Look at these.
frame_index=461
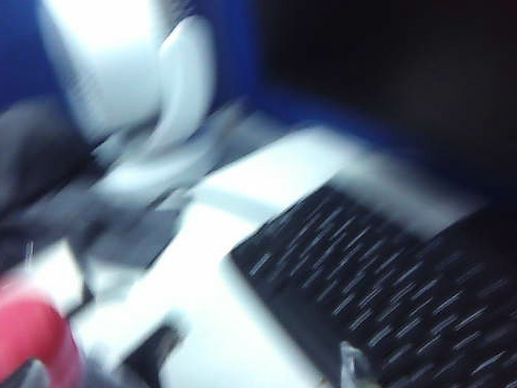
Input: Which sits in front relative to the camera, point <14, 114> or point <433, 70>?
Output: point <433, 70>
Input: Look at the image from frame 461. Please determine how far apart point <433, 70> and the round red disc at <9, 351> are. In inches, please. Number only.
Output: 11
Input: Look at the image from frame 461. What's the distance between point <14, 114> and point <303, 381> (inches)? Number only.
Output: 17
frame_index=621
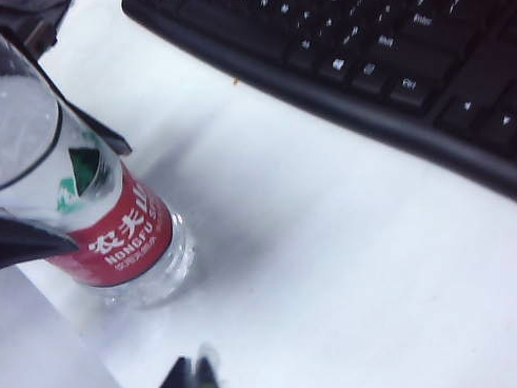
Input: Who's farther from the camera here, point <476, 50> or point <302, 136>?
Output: point <302, 136>
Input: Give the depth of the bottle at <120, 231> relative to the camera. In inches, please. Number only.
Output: 8
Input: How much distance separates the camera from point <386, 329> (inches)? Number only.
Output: 9
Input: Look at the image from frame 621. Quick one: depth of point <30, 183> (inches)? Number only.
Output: 6
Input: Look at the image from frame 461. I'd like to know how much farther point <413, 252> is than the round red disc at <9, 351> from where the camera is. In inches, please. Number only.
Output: 10
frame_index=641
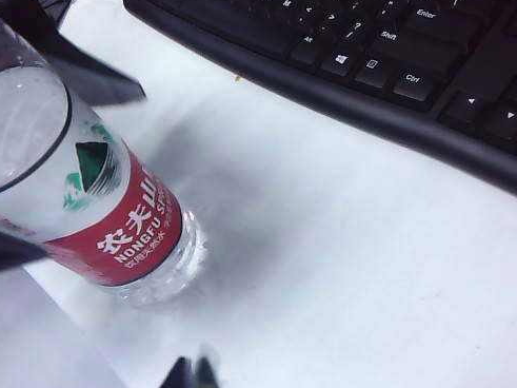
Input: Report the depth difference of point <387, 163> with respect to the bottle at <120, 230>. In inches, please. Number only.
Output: 3
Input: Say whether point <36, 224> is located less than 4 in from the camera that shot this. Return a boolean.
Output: false
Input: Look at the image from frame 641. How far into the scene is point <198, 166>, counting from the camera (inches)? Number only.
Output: 11
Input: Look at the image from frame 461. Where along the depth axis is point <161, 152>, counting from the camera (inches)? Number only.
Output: 25
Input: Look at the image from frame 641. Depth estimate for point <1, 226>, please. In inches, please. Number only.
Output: 7
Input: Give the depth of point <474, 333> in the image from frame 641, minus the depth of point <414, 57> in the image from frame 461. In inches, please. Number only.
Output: -4
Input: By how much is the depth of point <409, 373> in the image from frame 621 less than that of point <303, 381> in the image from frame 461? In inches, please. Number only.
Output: 5
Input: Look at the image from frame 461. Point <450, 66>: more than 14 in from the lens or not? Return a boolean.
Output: false
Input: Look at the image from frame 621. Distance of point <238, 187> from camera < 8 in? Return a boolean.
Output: false
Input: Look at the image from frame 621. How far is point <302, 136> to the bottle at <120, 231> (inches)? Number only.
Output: 5
